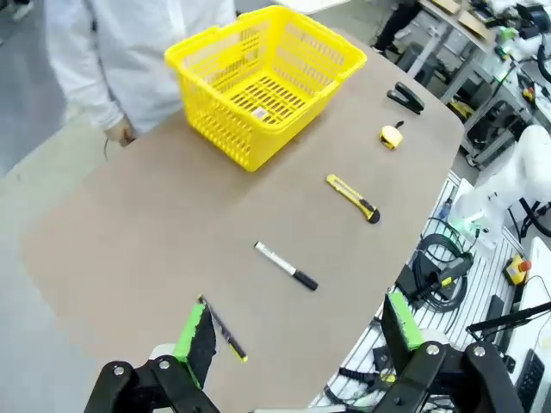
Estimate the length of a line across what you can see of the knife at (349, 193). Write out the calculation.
Physical span ≈ 14.5 cm
Endpoints: (329, 174), (378, 220)
Apparent span = √((378 − 329)² + (220 − 174)²) = 67 px
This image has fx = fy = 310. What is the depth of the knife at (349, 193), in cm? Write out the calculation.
Depth = focal length × physical span / apparent span = 310 × 14.5 / 67 = 67.1 cm
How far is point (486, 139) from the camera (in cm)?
201.8
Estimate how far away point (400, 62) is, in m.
2.148
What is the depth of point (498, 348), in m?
0.724
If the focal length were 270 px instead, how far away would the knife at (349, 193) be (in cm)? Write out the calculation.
Depth = focal length × physical span / apparent span = 270 × 14.5 / 67 = 58.4 cm
